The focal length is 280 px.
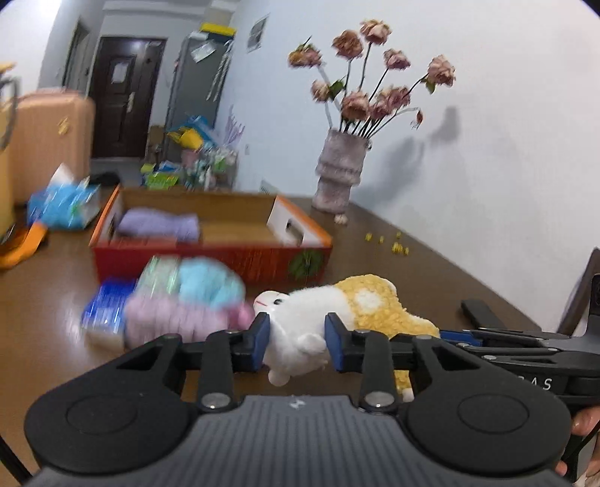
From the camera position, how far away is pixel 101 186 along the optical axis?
39.03 inches

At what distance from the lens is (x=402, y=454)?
0.040m

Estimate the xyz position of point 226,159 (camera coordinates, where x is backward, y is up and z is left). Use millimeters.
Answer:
(-2072, 718, 575)

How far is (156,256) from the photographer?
0.959 feet

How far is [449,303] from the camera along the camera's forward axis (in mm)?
479

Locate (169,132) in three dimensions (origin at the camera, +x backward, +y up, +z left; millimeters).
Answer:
(-2570, 1258, 1388)

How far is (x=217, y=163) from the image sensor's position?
2.007m

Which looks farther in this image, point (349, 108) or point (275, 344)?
point (349, 108)

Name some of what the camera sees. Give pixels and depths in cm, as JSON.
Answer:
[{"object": "open red cardboard box", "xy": [256, 263], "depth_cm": 36.9}, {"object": "purple cloth", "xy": [158, 226], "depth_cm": 41.6}, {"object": "blue packet", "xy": [105, 307], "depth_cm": 23.5}, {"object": "light blue plush", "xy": [207, 281], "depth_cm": 28.6}]

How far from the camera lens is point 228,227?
0.543 meters

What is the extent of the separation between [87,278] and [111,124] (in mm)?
4691

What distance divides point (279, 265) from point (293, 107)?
1327 millimetres

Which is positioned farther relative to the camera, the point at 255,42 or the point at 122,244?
the point at 255,42

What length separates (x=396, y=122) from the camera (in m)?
0.839

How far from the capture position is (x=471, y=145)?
621 millimetres

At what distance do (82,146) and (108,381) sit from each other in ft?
2.011

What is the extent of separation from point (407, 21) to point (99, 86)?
4606 millimetres
